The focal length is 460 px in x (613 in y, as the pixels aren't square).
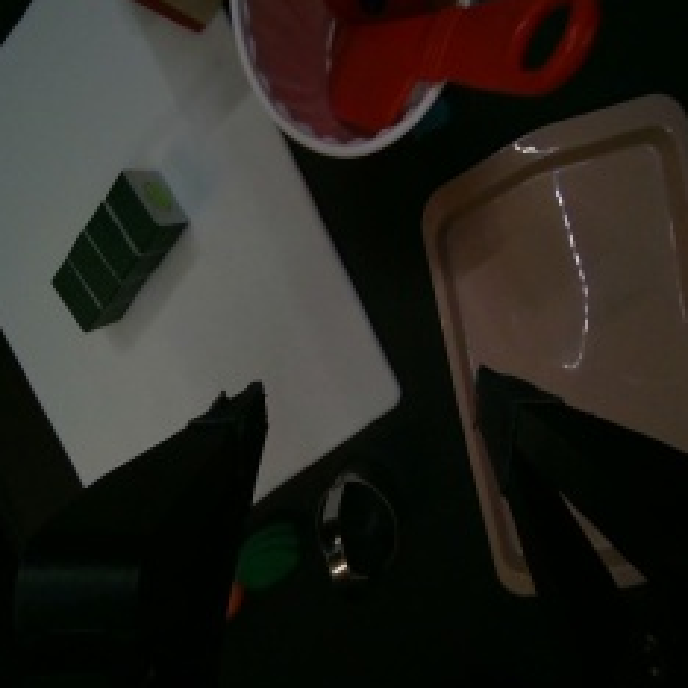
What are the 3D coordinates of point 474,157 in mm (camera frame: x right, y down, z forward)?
(81, -86, 282)

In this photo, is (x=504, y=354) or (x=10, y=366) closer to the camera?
(x=504, y=354)

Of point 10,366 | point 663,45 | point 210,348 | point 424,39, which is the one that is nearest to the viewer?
point 424,39

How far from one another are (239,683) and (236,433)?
1.112 ft

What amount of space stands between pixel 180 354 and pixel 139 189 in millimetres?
92

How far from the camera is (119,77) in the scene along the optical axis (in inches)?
12.24

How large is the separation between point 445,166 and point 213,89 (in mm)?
155

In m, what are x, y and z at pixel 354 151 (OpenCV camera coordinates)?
(0.004, -0.060, 0.190)

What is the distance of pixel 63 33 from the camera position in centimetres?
31.4

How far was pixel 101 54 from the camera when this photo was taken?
0.31 metres

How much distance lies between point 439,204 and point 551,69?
15.8 centimetres

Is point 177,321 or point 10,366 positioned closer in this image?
point 177,321

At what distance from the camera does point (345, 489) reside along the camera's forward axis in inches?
11.75

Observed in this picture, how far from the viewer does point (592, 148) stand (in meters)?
0.26

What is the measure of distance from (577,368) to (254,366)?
0.21 metres

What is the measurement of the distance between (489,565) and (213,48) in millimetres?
322

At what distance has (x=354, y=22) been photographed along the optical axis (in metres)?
0.26

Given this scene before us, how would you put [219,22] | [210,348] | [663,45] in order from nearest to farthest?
[663,45] → [219,22] → [210,348]

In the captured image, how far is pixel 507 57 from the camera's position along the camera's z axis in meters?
0.14

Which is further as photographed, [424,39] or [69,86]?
[69,86]

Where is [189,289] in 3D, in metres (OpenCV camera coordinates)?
(-0.109, -0.029, 0.327)

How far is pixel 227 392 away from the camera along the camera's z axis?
13.15 inches

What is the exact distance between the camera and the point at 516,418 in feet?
0.39
